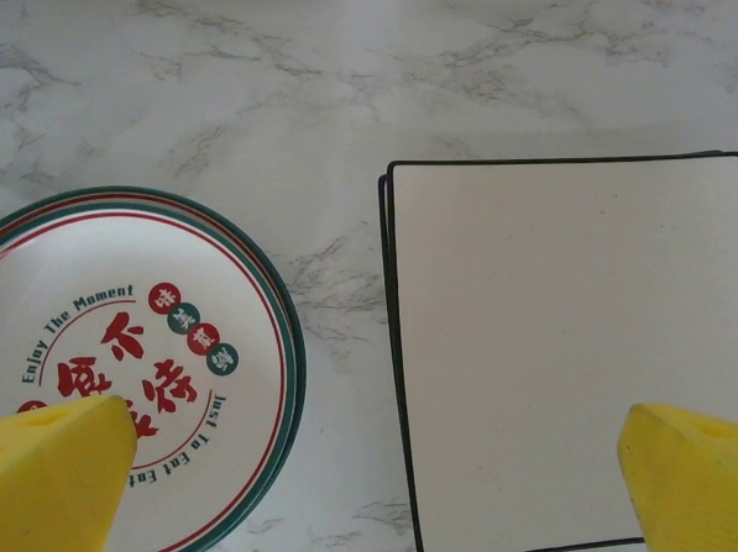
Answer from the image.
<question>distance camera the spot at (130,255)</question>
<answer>25.2 cm</answer>
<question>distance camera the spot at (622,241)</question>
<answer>28.5 cm</answer>
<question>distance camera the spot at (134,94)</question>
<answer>29.9 cm</answer>
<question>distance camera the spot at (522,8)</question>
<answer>32.7 cm</answer>
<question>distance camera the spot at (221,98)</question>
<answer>30.3 cm</answer>
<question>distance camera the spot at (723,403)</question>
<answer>27.7 cm</answer>
